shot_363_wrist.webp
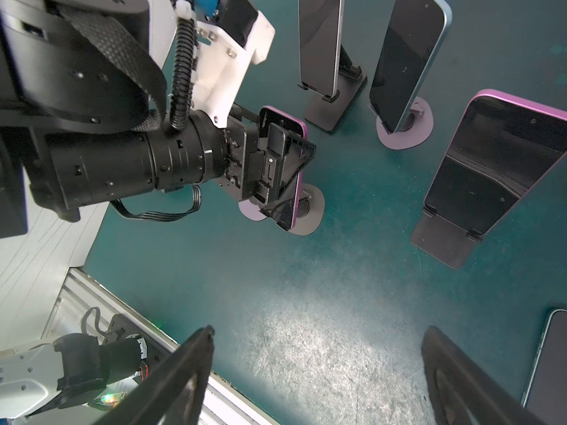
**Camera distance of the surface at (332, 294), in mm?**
356 millimetres

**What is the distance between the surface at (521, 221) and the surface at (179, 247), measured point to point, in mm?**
571 millimetres

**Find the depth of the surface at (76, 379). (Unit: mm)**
384 millimetres

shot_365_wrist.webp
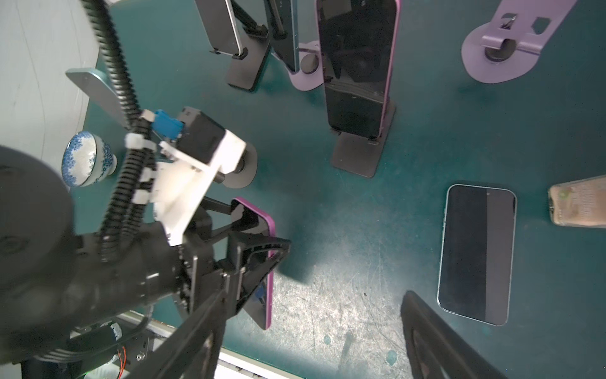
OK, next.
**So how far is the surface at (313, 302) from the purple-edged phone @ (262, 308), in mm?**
93 millimetres

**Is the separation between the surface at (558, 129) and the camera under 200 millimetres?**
no

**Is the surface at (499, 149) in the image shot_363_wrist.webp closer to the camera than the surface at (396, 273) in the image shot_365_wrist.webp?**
yes

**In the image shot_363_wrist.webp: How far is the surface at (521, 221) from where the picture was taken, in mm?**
256 millimetres

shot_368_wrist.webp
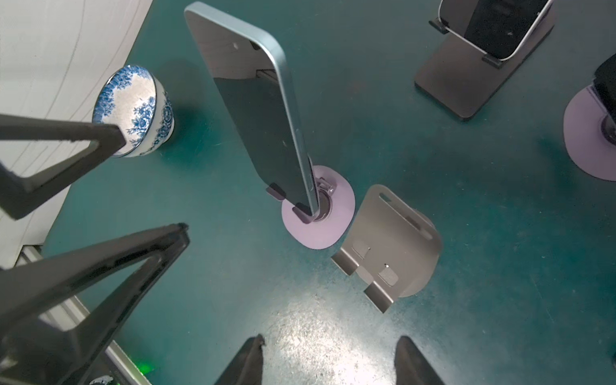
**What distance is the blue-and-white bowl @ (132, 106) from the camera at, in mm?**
423 millimetres

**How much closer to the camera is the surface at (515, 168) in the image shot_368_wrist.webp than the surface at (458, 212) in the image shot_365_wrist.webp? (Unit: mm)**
35 millimetres

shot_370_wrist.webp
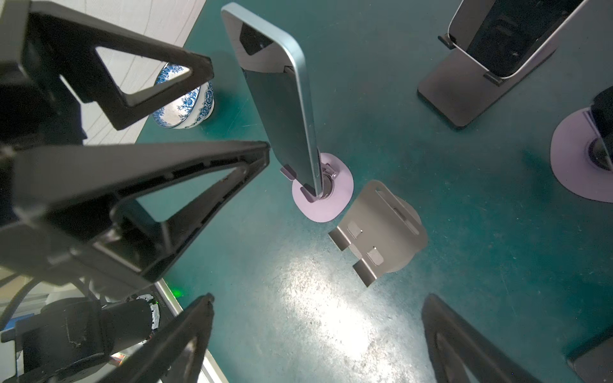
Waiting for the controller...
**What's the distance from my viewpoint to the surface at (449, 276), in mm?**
223 millimetres

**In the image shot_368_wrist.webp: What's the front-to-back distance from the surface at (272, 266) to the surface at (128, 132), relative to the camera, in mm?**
108 millimetres

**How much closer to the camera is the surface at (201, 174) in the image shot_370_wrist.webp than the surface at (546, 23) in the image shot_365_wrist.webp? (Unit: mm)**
139 millimetres

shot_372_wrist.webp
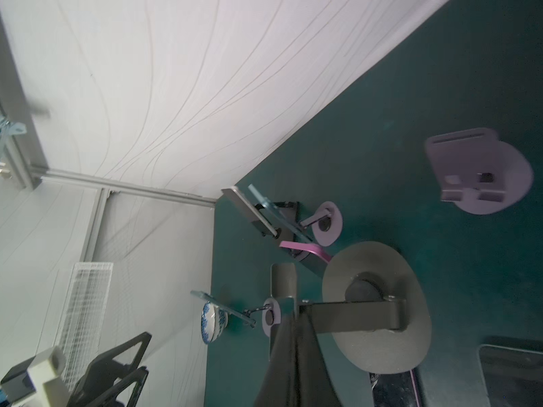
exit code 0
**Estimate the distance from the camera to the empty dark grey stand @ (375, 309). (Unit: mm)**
132 millimetres

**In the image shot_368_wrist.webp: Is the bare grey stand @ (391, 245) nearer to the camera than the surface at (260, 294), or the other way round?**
the bare grey stand @ (391, 245)

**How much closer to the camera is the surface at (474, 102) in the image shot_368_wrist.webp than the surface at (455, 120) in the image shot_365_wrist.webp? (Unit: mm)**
41 millimetres

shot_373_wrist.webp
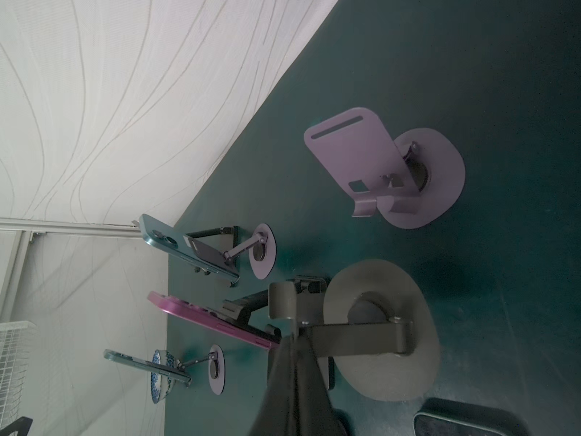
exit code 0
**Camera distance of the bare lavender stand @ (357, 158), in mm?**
170 millimetres

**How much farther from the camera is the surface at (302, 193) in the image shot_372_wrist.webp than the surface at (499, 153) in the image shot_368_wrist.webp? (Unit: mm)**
312 millimetres

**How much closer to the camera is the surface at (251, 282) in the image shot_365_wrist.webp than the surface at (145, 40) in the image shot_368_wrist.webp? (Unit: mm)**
290 millimetres

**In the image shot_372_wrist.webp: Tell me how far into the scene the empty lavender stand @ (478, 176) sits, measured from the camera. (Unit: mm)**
211 millimetres

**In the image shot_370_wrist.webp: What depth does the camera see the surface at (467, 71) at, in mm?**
237 millimetres

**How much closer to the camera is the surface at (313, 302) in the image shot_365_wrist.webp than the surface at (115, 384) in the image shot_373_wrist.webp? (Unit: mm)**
453 millimetres

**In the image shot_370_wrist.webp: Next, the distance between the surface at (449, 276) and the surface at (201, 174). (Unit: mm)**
246 millimetres

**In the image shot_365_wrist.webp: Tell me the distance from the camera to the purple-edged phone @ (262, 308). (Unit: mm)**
251 millimetres

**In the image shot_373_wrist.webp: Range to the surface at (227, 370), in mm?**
481 millimetres

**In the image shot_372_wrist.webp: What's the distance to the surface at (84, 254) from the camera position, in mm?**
795 millimetres

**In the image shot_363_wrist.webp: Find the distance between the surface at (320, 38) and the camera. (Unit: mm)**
310 millimetres

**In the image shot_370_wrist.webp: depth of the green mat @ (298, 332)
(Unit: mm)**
274 millimetres

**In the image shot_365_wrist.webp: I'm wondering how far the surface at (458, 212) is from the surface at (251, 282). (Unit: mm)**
254 millimetres

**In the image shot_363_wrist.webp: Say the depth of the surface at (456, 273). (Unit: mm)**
282 millimetres

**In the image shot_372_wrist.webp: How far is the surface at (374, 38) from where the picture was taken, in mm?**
393 millimetres

